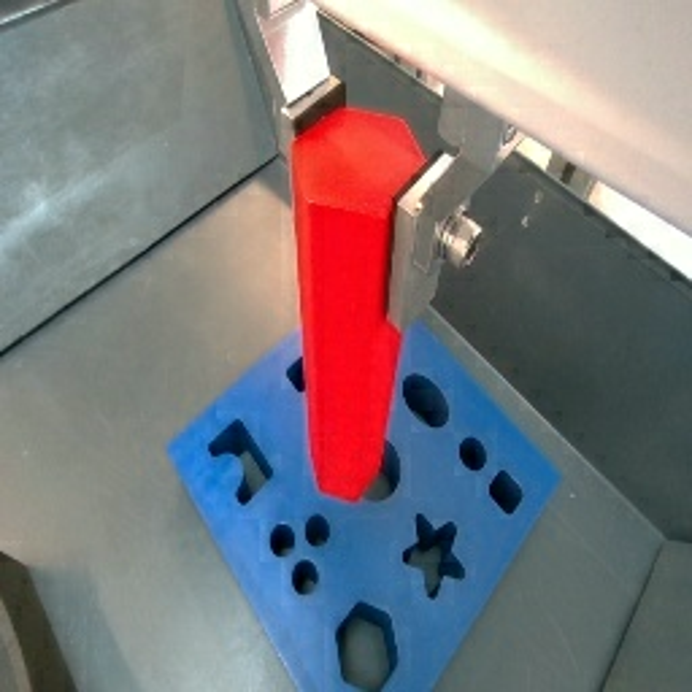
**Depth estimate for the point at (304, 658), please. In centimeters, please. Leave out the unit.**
28.1

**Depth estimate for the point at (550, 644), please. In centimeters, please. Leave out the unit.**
33.4

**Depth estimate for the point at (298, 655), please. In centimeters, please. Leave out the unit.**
28.2

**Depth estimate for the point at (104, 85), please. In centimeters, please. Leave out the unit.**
42.0

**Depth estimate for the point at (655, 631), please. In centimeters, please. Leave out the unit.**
32.0

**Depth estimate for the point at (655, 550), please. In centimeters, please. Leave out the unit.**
36.9

